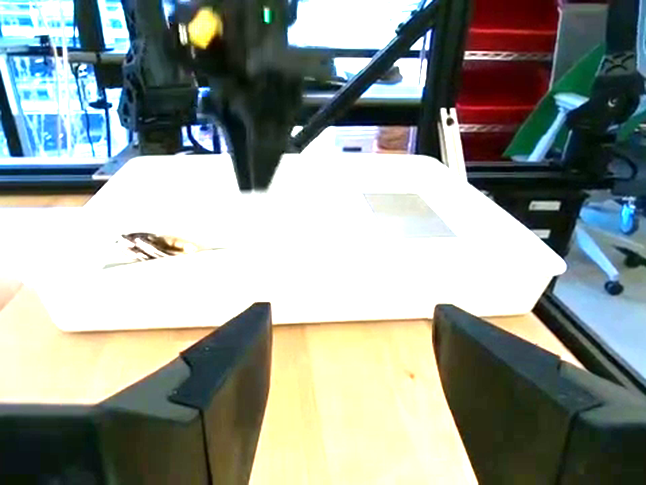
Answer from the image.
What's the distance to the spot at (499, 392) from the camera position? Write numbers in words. Eight centimetres.
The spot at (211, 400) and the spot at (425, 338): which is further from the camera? The spot at (425, 338).
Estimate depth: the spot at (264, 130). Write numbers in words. Thirty-two centimetres.
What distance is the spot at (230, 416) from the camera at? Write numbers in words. Seven centimetres.
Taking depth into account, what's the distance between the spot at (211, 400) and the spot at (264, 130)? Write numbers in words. Twenty-eight centimetres.
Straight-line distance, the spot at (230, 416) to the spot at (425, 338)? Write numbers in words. Twenty-seven centimetres.
